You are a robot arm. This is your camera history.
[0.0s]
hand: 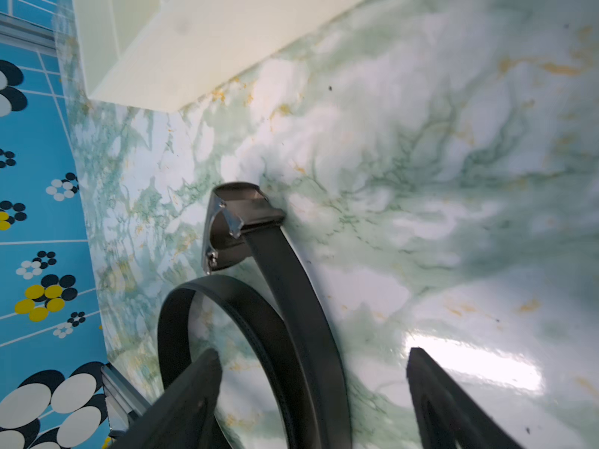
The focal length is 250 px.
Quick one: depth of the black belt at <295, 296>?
Approximately 16.1 cm

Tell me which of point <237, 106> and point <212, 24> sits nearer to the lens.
Point <212, 24>

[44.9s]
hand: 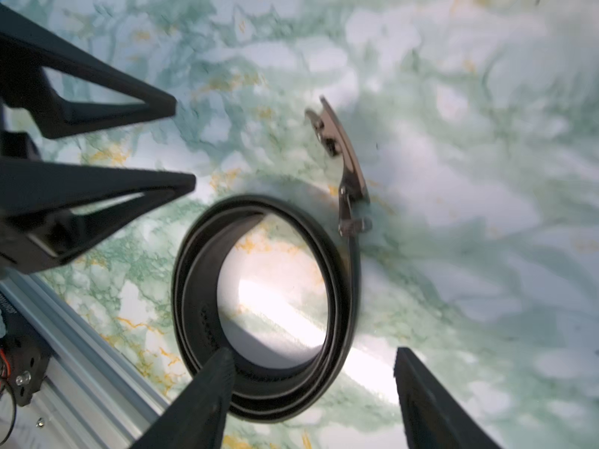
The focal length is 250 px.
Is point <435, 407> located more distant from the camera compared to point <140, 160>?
No

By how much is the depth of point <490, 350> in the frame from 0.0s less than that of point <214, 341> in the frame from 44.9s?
9.0 cm

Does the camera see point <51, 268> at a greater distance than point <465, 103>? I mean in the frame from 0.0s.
Yes

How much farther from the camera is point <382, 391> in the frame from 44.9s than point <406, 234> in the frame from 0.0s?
3.9 cm

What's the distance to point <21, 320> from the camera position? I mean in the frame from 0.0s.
Approximately 52.7 cm

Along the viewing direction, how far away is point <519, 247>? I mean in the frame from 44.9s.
Approximately 14.8 cm

